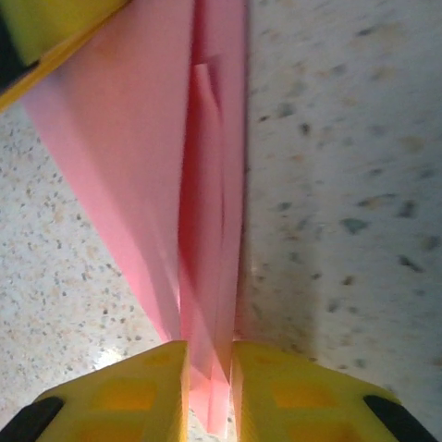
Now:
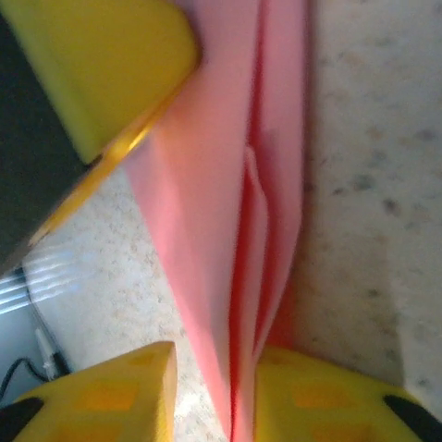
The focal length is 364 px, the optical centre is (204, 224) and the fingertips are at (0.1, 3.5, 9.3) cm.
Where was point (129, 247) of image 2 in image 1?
[24, 191]
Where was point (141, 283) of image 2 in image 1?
[36, 231]
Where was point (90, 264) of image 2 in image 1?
out of view
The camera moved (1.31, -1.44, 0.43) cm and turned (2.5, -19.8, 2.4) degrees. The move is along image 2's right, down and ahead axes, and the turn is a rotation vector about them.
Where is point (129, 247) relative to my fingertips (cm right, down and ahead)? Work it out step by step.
Match in image 1: (24, 191)
Lens distortion: small
Corrected for the turn = (24, 191) rotated by (-2.5, 19.8, -2.4) degrees = (162, 214)
Disparity in x = 162 − 129 = 33 px
Pixels from centre = 162 − 204 = -42 px
Depth = (focal length × move right − pixels from centre × move ahead) ÷ disparity = (364 × 1.31 − (-42) × 0.43) ÷ 33 = (476.84 − (-18.06)) ÷ 33 = 494.9 ÷ 33 = 15.0 cm
Right of the camera = (x − centre x) × depth ÷ focal length = (129 − 204) × 15.0 ÷ 364 = -3.1 cm
Down from the camera = (y − centre y) × depth ÷ focal length = (247 − 224) × 15.0 ÷ 364 = 0.9 cm
From the fingertips = (right, down, depth) − fingertips = (-3.1, 0.9, 15.0) − (0.1, 3.5, 9.3) = (-3.2, -2.6, 5.7) cm
Between the fingers? no
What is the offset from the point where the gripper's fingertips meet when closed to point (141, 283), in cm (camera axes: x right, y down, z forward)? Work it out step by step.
Match in image 1: (36, 231)
Lens distortion: small
Corrected for the turn = (36, 231) rotated by (-2.5, 19.8, -2.4) degrees = (173, 250)
Disparity in y = 250 − 283 = -33 px
Pixels from centre = 250 − 224 = 26 px
Depth = (focal length × move down − pixels from centre × move ahead) ÷ disparity = (364 × (-1.44) − 26 × 0.43) ÷ (-33) = (-524.16 − 11.18) ÷ (-33) = -535.34 ÷ (-33) = 16.2 cm
Right of the camera = (x − centre x) × depth ÷ focal length = (141 − 204) × 16.2 ÷ 364 = -2.8 cm
Down from the camera = (y − centre y) × depth ÷ focal length = (283 − 224) × 16.2 ÷ 364 = 2.6 cm
From the fingertips = (right, down, depth) − fingertips = (-2.8, 2.6, 16.2) − (0.1, 3.5, 9.3) = (-2.9, -0.9, 6.9) cm
Between the fingers? no
